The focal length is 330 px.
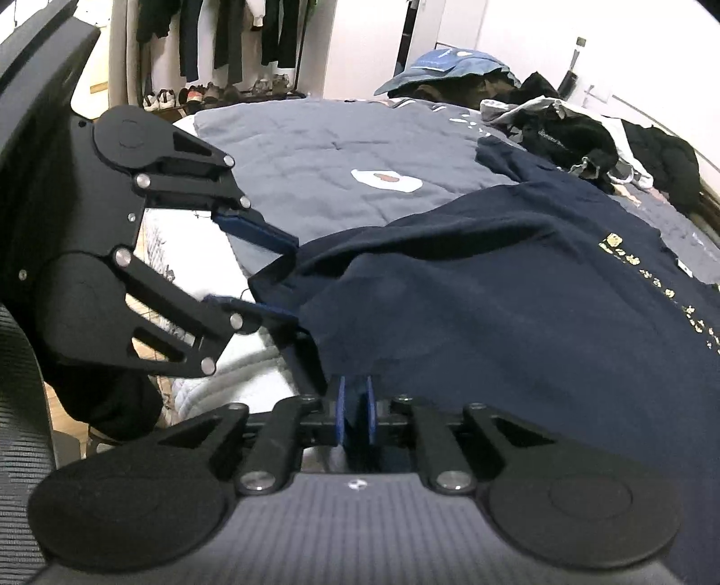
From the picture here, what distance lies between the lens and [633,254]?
1.103ft

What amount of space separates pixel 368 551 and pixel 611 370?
0.241 m

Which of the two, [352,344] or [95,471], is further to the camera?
[352,344]

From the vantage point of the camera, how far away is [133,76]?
48.96 inches

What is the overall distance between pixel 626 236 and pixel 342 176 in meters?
0.413

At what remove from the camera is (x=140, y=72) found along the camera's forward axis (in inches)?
49.98

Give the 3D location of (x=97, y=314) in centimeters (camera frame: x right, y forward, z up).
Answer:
(-9.4, 9.6, -0.5)

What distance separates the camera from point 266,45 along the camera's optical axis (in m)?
1.457

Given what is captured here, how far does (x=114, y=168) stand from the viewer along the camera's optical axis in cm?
11.2

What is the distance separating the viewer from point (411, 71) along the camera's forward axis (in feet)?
3.291

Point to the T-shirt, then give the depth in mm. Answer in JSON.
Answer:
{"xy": [495, 293], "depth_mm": 227}

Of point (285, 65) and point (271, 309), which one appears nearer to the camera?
point (271, 309)

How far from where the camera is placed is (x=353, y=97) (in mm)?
1698

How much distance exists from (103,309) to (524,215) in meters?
0.324

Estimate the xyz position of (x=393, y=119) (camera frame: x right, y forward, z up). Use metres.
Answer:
(0.067, 0.522, 0.318)

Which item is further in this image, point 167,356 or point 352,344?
point 352,344

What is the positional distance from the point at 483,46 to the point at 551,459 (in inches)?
104.76

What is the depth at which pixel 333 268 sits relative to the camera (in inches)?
8.48
